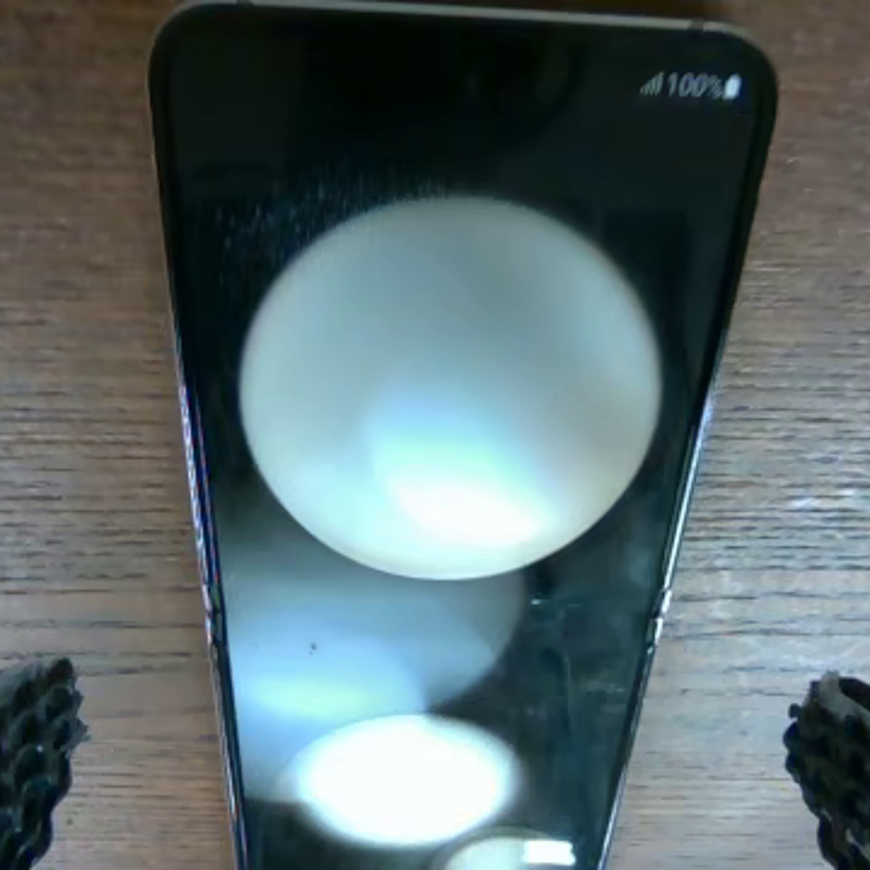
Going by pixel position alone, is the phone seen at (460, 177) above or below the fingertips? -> above
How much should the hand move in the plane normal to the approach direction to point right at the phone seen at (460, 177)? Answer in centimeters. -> right: 0.2 cm; up: 5.9 cm
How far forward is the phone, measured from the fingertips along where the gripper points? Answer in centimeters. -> 2.4 cm
